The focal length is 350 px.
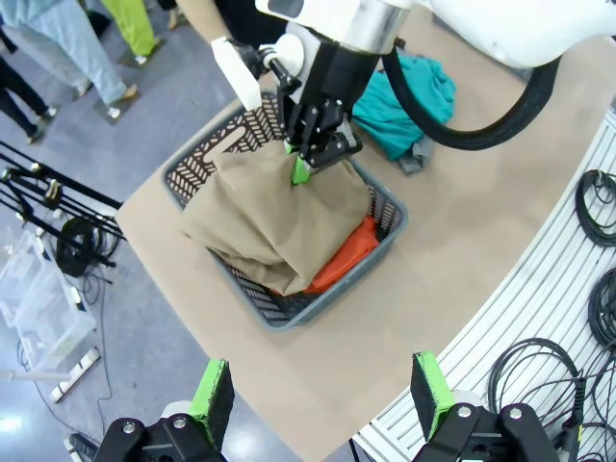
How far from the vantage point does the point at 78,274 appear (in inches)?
62.39

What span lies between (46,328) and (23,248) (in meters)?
0.539

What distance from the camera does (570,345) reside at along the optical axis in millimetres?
570

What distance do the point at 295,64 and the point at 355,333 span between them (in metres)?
0.380

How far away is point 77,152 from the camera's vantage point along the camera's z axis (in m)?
1.866

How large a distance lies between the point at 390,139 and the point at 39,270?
203.5 centimetres

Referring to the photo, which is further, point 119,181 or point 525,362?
point 119,181

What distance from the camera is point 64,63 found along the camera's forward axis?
168.7 cm

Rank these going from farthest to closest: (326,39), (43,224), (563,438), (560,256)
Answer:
(43,224) > (560,256) > (563,438) > (326,39)

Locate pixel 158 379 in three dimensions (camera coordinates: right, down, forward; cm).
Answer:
(-72.6, 61.6, 144.1)

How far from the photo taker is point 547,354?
22.56 inches

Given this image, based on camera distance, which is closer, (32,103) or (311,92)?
(311,92)

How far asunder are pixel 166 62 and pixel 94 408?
2.127 metres

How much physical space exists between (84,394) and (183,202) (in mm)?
1651

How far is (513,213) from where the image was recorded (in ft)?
1.691

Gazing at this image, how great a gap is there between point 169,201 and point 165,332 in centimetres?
108.8

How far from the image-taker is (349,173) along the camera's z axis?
0.431 metres

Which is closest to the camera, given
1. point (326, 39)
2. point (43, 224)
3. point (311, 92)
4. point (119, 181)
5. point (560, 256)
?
point (326, 39)

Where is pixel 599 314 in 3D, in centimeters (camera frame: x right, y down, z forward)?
(60.9, 14.1, 55.4)

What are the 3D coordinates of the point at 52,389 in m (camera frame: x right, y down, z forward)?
(-1.514, 0.819, 1.496)

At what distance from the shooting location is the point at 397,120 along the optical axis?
0.532 metres

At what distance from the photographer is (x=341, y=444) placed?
470mm

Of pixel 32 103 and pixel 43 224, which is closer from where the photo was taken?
pixel 43 224
